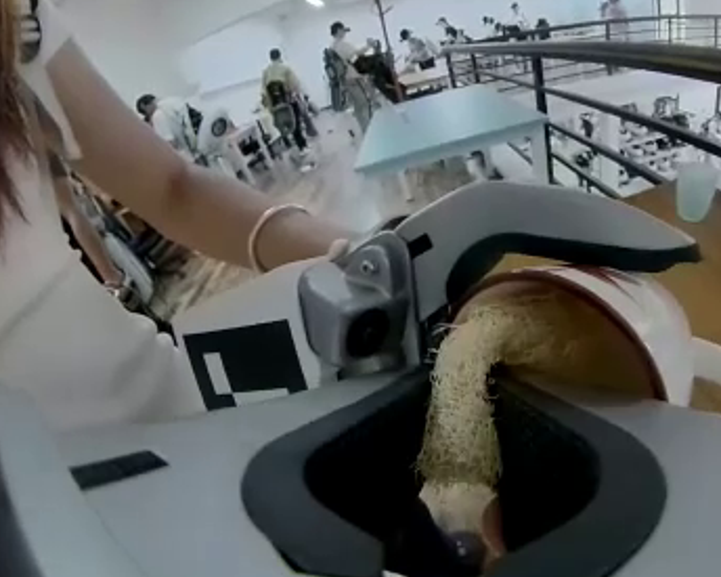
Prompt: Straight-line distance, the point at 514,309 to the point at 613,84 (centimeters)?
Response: They're about 432.5 cm apart.

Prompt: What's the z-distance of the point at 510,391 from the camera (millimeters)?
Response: The point at 510,391 sits about 83 mm away.

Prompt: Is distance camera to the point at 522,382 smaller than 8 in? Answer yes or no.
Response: yes

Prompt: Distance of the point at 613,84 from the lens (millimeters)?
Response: Looks like 2407 mm.

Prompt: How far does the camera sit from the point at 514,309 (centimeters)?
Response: Around 9.8 cm.

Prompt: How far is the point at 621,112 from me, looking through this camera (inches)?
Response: It's roughly 26.1 in from the lens.

